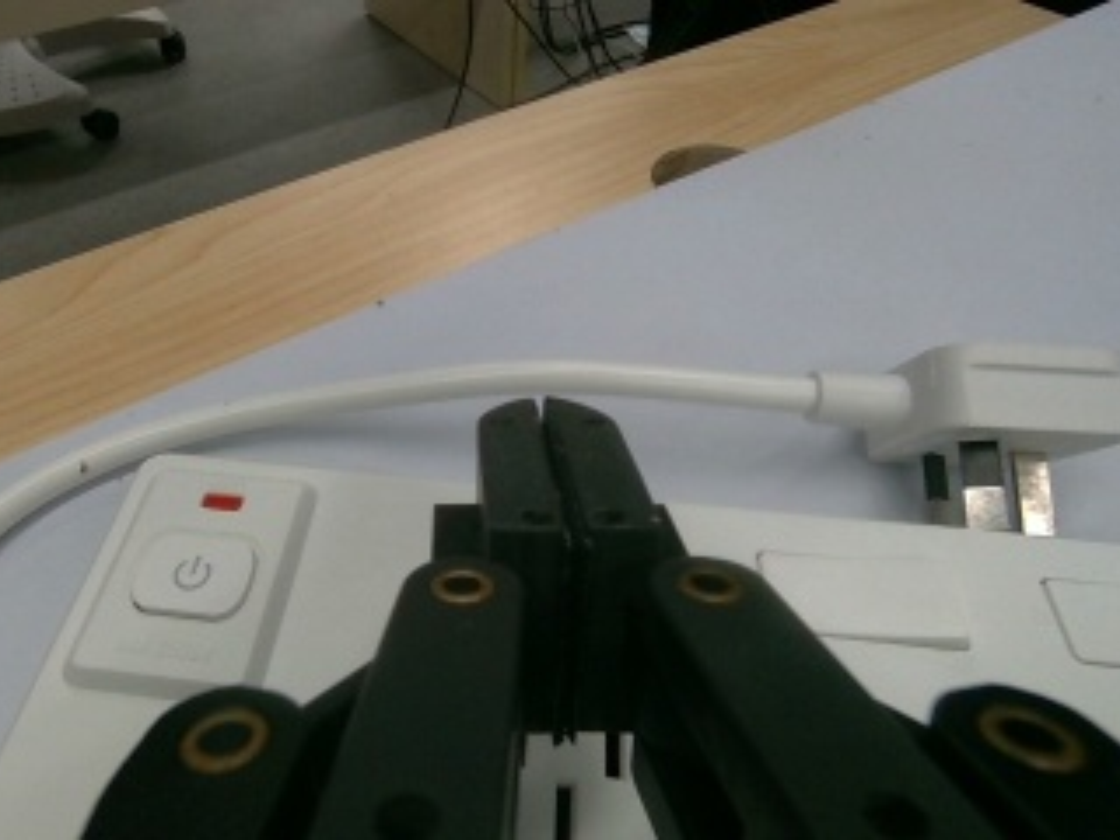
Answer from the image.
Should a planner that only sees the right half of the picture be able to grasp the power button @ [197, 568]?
no
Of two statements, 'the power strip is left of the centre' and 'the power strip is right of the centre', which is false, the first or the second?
the second
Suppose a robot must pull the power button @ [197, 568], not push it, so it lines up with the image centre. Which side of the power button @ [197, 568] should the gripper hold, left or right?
right
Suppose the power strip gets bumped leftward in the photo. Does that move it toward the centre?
no
